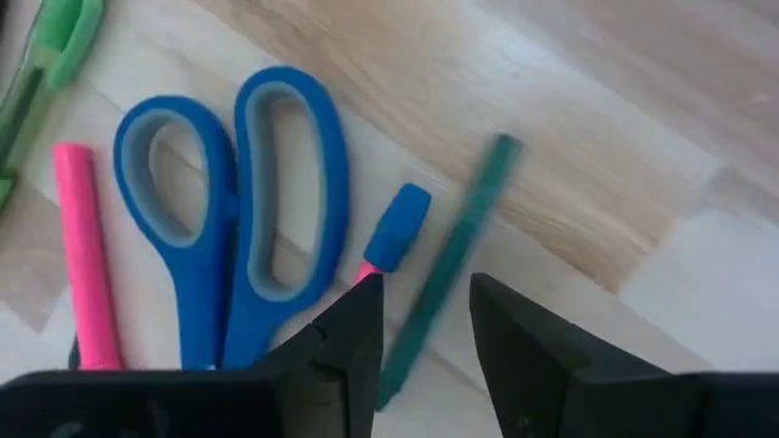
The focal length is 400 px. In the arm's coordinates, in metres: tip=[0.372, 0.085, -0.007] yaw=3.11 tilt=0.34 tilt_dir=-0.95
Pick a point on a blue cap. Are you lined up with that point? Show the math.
Blue cap: at (396, 229)
Going straight down, the gripper lands at: (431, 283)
Gap right in the picture ≈ -0.010 m
Gap up in the picture ≈ 0.016 m
Picture right, in the arm's axes = (cos(yaw), sin(yaw)) = (cos(3.11), sin(3.11)) = (-1.000, 0.032)
Picture up, in the arm's axes = (-sin(yaw), cos(yaw)) = (-0.032, -1.000)
Move = gap right × picture right + gap up × picture up = -0.010 × (-1.000, 0.032) + 0.016 × (-0.032, -1.000) = (0.009, -0.016) m
Goal = tip + move = (0.372, 0.085) + (0.009, -0.016) = (0.381, 0.069) m
Distance to move = √(0.009² + (-0.016)²) = 0.018 m
Lined up (within 0.02 m)? 0.018 < 0.02, so yes
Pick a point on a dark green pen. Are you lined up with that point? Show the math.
Dark green pen: at (444, 274)
Going straight down, the gripper lands at: (431, 283)
Gap right in the picture ≈ 0.004 m
Gap up in the picture ≈ 0.002 m
Picture right, in the arm's axes = (cos(yaw), sin(yaw)) = (cos(3.11), sin(3.11)) = (-1.000, 0.032)
Picture up, in the arm's axes = (-sin(yaw), cos(yaw)) = (-0.032, -1.000)
Move = gap right × picture right + gap up × picture up = 0.004 × (-1.000, 0.032) + 0.002 × (-0.032, -1.000) = (-0.004, -0.002) m
Goal = tip + move = (0.372, 0.085) + (-0.004, -0.002) = (0.368, 0.083) m
Distance to move = √((-0.004)² + (-0.002)²) = 0.004 m
Lined up (within 0.02 m)? 0.004 < 0.02, so yes
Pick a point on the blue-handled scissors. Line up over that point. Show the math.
Blue-handled scissors: at (231, 219)
Going straight down, the gripper lands at: (431, 283)
Gap right in the picture ≈ -0.061 m
Gap up in the picture ≈ 0.018 m
Picture right, in the arm's axes = (cos(yaw), sin(yaw)) = (cos(3.11), sin(3.11)) = (-1.000, 0.032)
Picture up, in the arm's axes = (-sin(yaw), cos(yaw)) = (-0.032, -1.000)
Move = gap right × picture right + gap up × picture up = -0.061 × (-1.000, 0.032) + 0.018 × (-0.032, -1.000) = (0.060, -0.020) m
Goal = tip + move = (0.372, 0.085) + (0.060, -0.020) = (0.432, 0.065) m
Distance to move = √(0.060² + (-0.020)²) = 0.063 m
Lined up before the move (within 0.02 m)? 0.063 ≥ 0.02, so no
